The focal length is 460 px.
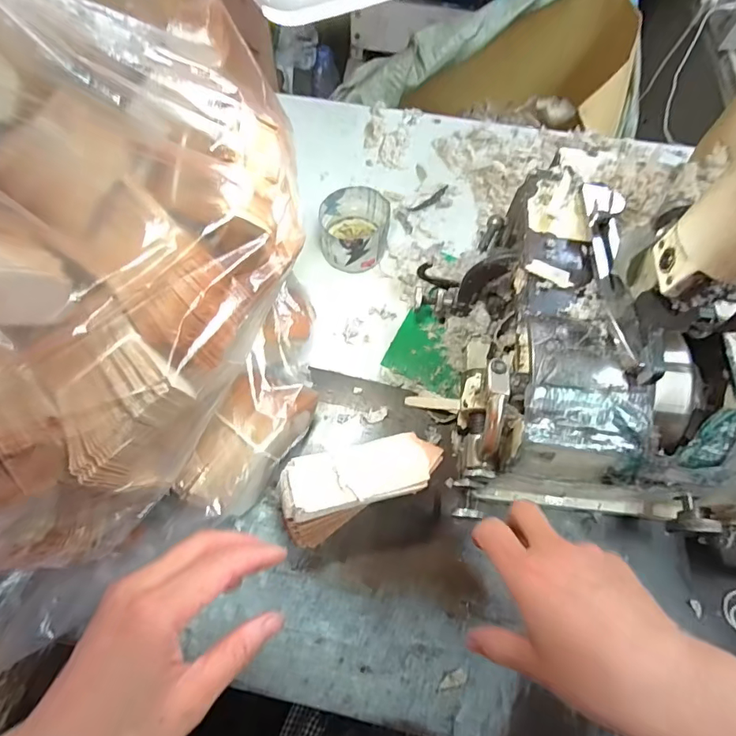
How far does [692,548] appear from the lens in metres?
0.377

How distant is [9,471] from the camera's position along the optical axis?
23.3 cm

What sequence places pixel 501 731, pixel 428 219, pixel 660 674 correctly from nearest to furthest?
pixel 660 674, pixel 501 731, pixel 428 219

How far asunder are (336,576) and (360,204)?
35.2 cm

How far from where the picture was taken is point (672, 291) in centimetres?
24.2

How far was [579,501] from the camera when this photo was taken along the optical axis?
1.224 feet

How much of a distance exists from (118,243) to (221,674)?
0.252m

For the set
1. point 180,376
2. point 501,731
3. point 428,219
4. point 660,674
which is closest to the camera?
point 660,674

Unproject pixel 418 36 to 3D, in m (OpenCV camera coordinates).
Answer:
(0.088, -0.583, 0.806)

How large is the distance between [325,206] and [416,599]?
0.365m

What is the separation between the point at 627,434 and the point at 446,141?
407mm

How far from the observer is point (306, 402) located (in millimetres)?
362

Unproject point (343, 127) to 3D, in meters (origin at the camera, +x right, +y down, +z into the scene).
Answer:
(-0.030, -0.293, 0.558)

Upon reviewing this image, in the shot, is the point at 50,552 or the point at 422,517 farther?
the point at 422,517

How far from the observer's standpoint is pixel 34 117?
30.3 cm

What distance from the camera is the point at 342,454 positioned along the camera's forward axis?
1.101 feet

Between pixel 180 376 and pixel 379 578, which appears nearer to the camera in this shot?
pixel 180 376

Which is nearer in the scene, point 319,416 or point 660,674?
point 660,674

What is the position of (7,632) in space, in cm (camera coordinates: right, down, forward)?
(-22.3, 16.4, 28.3)

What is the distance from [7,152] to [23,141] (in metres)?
0.014

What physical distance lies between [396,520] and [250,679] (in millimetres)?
154

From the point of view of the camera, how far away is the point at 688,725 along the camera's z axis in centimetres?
19.0

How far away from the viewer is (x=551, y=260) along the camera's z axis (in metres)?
0.319
